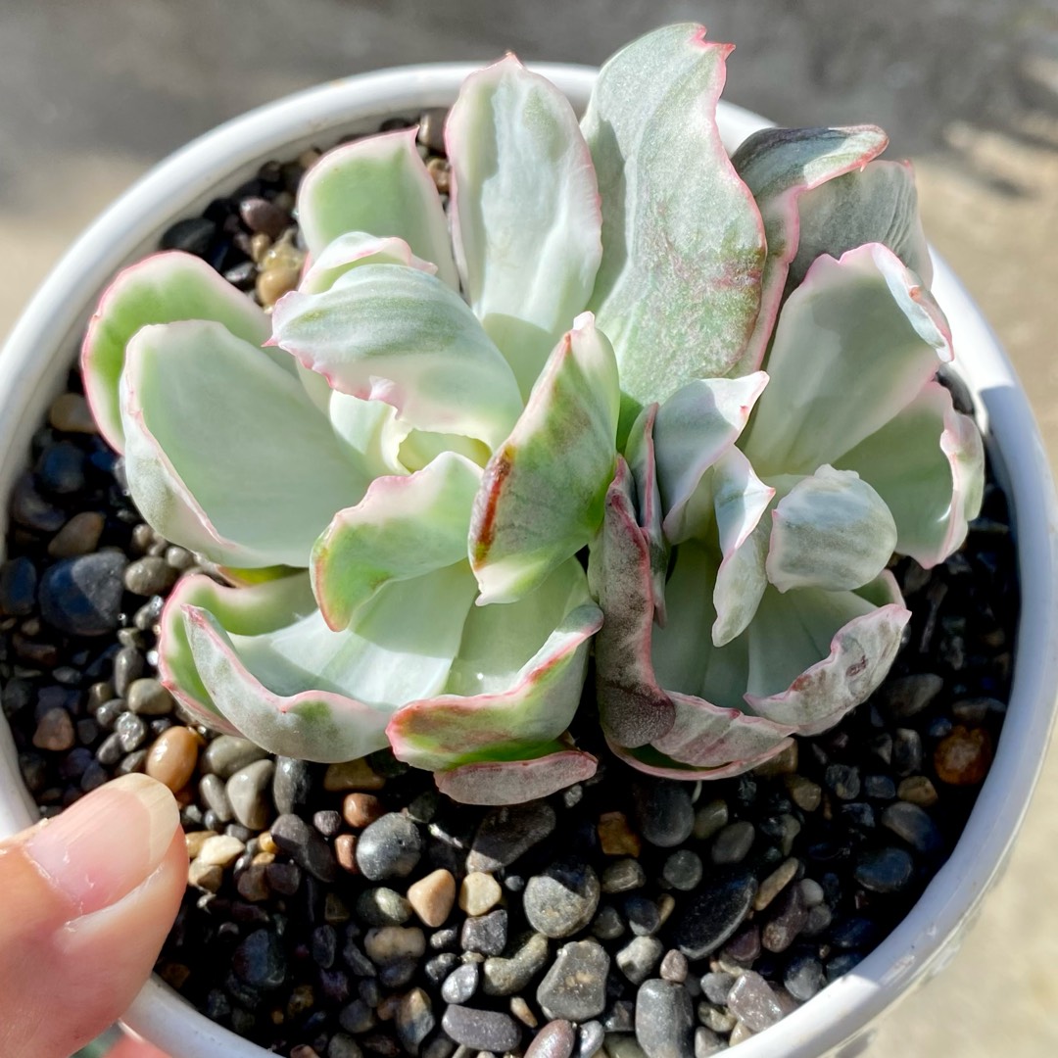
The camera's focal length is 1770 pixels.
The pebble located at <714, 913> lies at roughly 0.173 m from the camera.
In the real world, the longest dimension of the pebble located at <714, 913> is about 0.010 m.
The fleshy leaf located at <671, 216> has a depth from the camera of 0.160 m.
